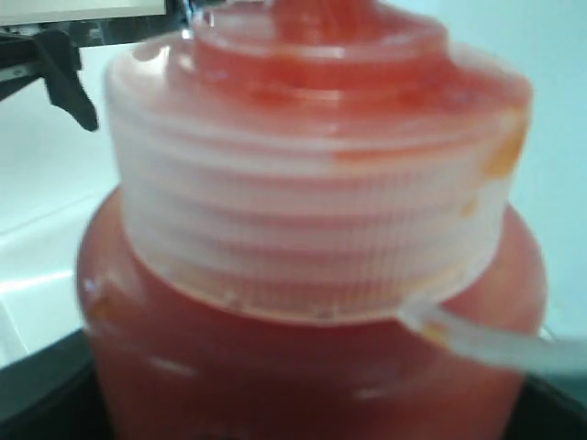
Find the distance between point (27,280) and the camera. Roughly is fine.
16 inches
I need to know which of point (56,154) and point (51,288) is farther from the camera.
point (56,154)
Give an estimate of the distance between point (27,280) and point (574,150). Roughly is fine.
17 inches
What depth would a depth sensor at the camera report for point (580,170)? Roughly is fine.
11 inches
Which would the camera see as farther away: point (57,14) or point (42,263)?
point (57,14)
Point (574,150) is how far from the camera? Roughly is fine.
11 inches
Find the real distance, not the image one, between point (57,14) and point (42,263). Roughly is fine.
42 inches
